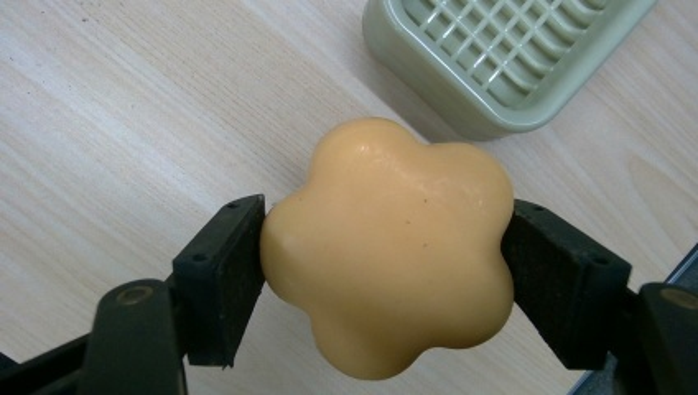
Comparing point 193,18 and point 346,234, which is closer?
point 346,234

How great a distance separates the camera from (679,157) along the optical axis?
17.6 cm

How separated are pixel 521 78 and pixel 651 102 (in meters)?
0.072

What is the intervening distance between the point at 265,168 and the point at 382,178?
0.096 metres

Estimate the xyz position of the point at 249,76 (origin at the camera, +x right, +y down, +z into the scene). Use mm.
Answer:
(-44, -54, 159)

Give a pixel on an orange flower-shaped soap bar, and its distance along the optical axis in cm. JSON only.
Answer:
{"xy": [390, 247], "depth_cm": 7.8}

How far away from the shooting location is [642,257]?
0.592ft

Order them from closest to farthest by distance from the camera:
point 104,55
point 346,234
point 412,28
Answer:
point 346,234 < point 412,28 < point 104,55

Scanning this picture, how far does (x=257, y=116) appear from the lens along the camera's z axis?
16.1cm

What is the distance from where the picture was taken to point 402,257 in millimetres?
78

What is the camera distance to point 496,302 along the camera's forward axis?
3.15 inches

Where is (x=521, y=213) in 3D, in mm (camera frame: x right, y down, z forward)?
(42, 4, 86)

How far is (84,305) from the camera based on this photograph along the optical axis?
0.540 feet

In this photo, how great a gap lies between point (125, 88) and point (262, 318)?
121mm

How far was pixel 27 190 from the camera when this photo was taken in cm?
15.8

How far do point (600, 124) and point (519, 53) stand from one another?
5.6cm

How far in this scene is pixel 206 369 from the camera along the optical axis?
171mm

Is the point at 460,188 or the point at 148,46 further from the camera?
the point at 148,46
